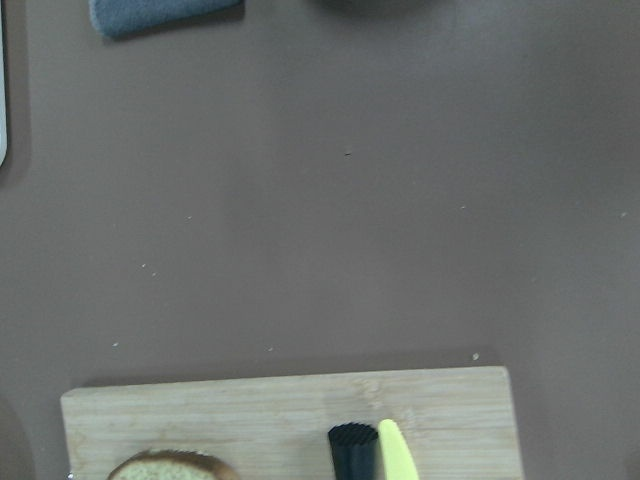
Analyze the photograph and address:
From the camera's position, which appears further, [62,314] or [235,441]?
[62,314]

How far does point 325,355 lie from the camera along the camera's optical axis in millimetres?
327

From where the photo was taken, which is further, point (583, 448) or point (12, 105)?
point (12, 105)

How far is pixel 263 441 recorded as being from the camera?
1.053 feet

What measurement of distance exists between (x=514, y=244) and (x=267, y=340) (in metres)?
0.182

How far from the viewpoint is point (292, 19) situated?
1.082 feet

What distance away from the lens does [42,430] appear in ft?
1.277

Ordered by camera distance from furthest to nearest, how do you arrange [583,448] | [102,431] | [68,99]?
[68,99] → [102,431] → [583,448]

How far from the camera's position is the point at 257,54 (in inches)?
13.25

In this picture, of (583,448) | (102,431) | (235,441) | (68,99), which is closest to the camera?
(583,448)

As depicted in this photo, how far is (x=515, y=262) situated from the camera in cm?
29.5

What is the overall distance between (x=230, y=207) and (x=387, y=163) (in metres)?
0.120

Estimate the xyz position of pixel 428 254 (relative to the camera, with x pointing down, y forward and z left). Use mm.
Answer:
(11, 309, -72)

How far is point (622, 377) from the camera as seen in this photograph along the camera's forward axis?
0.281 meters

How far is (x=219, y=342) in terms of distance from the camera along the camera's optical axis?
347 mm

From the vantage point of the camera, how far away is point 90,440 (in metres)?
0.357

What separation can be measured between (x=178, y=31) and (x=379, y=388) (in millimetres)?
299

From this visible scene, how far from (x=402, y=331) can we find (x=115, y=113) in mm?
278

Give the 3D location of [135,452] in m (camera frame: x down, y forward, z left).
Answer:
(0.161, 0.348, 0.140)

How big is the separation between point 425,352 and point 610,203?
14.7 centimetres

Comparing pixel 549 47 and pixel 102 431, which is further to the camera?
pixel 102 431

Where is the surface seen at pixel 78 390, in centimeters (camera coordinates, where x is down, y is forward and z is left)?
(12.1, 36.8, 19.4)

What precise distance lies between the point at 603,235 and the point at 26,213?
0.436 metres
